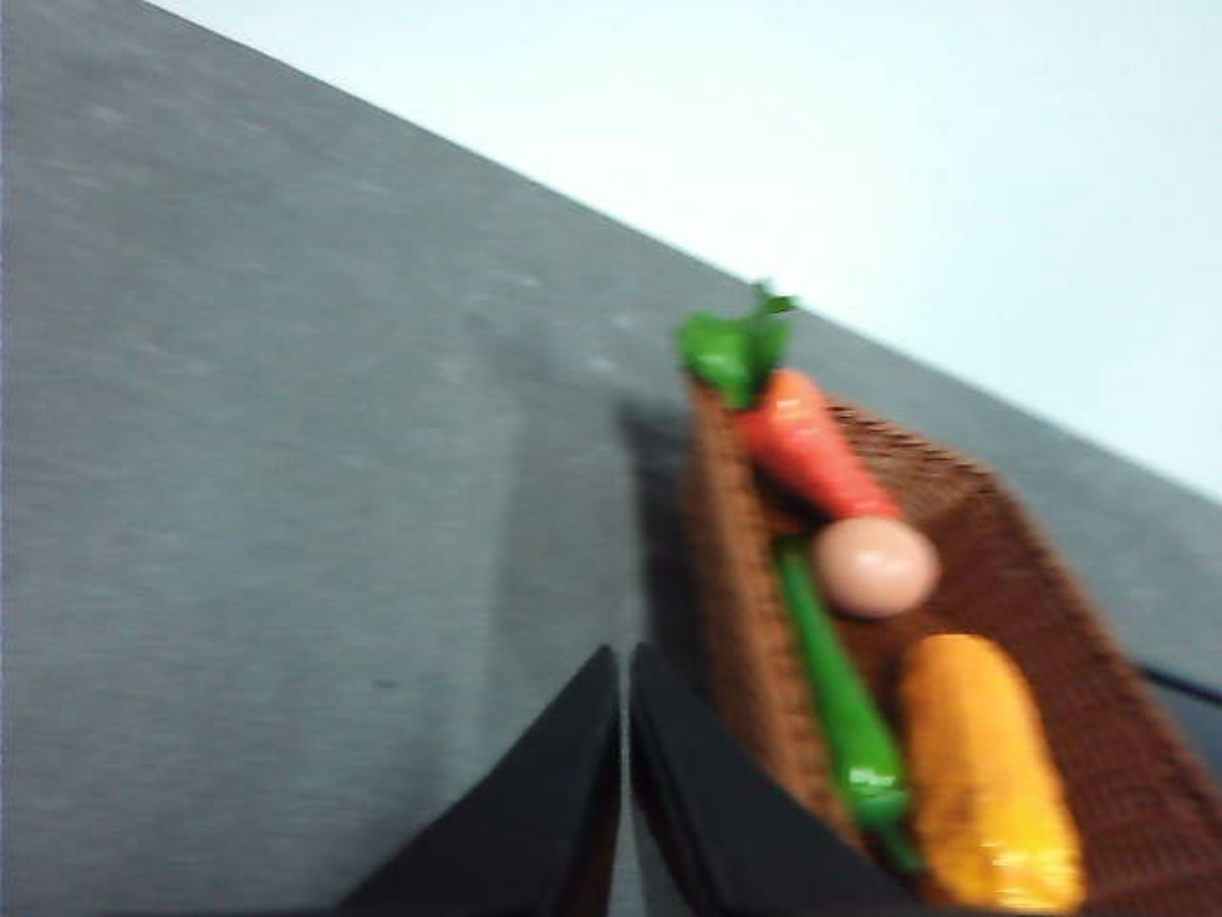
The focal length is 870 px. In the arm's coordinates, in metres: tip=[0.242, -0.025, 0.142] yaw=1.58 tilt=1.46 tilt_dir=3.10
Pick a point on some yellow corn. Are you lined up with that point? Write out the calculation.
Yellow corn: pixel (995, 830)
Spot straight below the gripper: below the image
Gap right in the image ≈ 0.152 m
Gap up in the image ≈ 0.079 m
Image right, in the arm's axes = (cos(yaw), sin(yaw)) = (cos(1.58), sin(1.58)) = (-0.009, 1.000)
Image up, in the arm's axes = (-sin(yaw), cos(yaw)) = (-1.000, -0.009)
Move = gap right × image right + gap up × image up = 0.152 × (-0.009, 1.000) + 0.079 × (-1.000, -0.009) = (-0.080, 0.151) m
New position = tip + move = (0.242, -0.025) + (-0.080, 0.151) = (0.162, 0.126) m
Distance to move = √((-0.080)² + 0.151²) = 0.171 m
Lined up (within 0.02 m)? 0.171 ≥ 0.02, so no
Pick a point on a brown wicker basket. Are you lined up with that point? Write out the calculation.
Brown wicker basket: pixel (1142, 801)
Spot straight below the gripper: below the image
Gap right in the image ≈ 0.247 m
Gap up in the image ≈ 0.130 m
Image right, in the arm's axes = (cos(yaw), sin(yaw)) = (cos(1.58), sin(1.58)) = (-0.009, 1.000)
Image up, in the arm's axes = (-sin(yaw), cos(yaw)) = (-1.000, -0.009)
Move = gap right × image right + gap up × image up = 0.247 × (-0.009, 1.000) + 0.130 × (-1.000, -0.009) = (-0.132, 0.246) m
New position = tip + move = (0.242, -0.025) + (-0.132, 0.246) = (0.110, 0.221) m
Distance to move = √((-0.132)² + 0.246²) = 0.279 m
Lined up (within 0.02 m)? 0.279 ≥ 0.02, so no
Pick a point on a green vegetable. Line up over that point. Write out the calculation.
Green vegetable: pixel (732, 354)
Spot straight below the gripper: below the image
Gap right in the image ≈ 0.063 m
Gap up in the image ≈ 0.261 m
Image right, in the arm's axes = (cos(yaw), sin(yaw)) = (cos(1.58), sin(1.58)) = (-0.009, 1.000)
Image up, in the arm's axes = (-sin(yaw), cos(yaw)) = (-1.000, -0.009)
Move = gap right × image right + gap up × image up = 0.063 × (-0.009, 1.000) + 0.261 × (-1.000, -0.009) = (-0.262, 0.061) m
New position = tip + move = (0.242, -0.025) + (-0.262, 0.061) = (-0.020, 0.036) m
Distance to move = √((-0.262)² + 0.061²) = 0.269 m
Already lined up (within 0.02 m)? 0.269 ≥ 0.02, so no
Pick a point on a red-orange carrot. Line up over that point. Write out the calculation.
Red-orange carrot: pixel (795, 440)
Spot straight below the gripper: below the image
Gap right in the image ≈ 0.105 m
Gap up in the image ≈ 0.249 m
Image right, in the arm's axes = (cos(yaw), sin(yaw)) = (cos(1.58), sin(1.58)) = (-0.009, 1.000)
Image up, in the arm's axes = (-sin(yaw), cos(yaw)) = (-1.000, -0.009)
Move = gap right × image right + gap up × image up = 0.105 × (-0.009, 1.000) + 0.249 × (-1.000, -0.009) = (-0.250, 0.103) m
New position = tip + move = (0.242, -0.025) + (-0.250, 0.103) = (-0.008, 0.078) m
Distance to move = √((-0.250)² + 0.103²) = 0.270 m
Already lined up (within 0.02 m)? 0.270 ≥ 0.02, so no
